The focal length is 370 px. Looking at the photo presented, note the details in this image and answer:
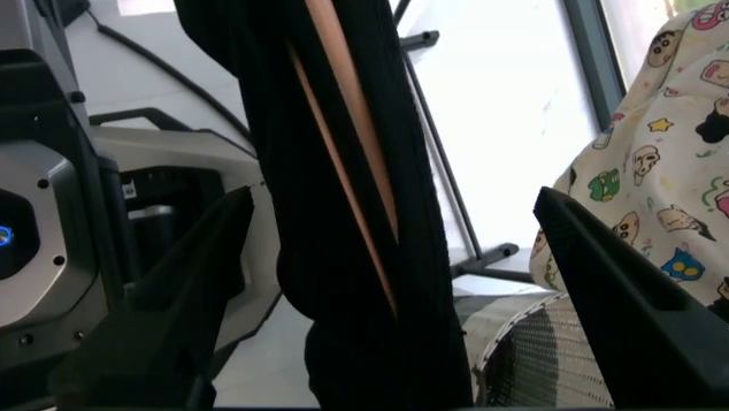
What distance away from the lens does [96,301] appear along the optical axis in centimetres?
29.9

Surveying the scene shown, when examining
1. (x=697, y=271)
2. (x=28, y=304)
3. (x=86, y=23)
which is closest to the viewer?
(x=28, y=304)

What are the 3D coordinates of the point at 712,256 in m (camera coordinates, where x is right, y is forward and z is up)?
(0.328, 0.345, -0.048)

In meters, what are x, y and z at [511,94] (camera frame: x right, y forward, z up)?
(0.455, 1.145, 0.344)

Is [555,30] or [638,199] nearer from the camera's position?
[638,199]

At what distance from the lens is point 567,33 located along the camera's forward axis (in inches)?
47.22

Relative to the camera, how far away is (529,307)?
692 mm

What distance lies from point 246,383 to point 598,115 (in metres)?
1.326

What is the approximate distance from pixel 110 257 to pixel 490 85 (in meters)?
1.102

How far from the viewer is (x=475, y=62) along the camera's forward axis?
1.132 m

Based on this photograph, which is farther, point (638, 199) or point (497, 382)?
point (497, 382)

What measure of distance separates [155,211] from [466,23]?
1.021 m

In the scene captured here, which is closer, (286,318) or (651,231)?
(651,231)

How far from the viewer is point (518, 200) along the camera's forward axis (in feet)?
3.676

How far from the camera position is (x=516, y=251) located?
109.7cm

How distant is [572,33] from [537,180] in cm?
51.1

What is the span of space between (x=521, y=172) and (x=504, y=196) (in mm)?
96

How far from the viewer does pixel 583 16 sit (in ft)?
3.716

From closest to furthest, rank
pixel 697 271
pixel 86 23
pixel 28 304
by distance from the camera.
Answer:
pixel 28 304 < pixel 697 271 < pixel 86 23

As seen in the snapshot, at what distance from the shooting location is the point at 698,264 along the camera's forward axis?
371 millimetres

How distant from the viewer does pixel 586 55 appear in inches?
45.35

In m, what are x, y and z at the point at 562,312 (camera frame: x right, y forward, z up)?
(0.432, 0.802, -0.233)

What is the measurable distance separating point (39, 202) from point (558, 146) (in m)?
1.242
